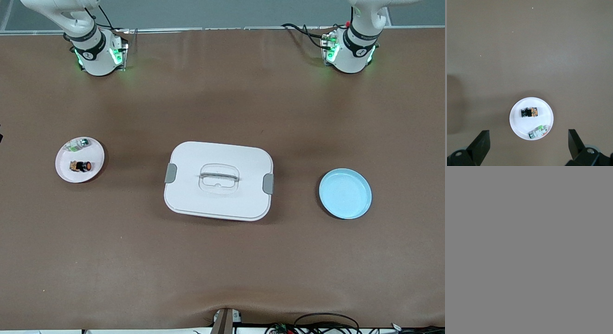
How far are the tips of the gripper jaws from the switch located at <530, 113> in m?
About 0.387 m.
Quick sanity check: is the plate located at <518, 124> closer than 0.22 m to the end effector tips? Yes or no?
No.
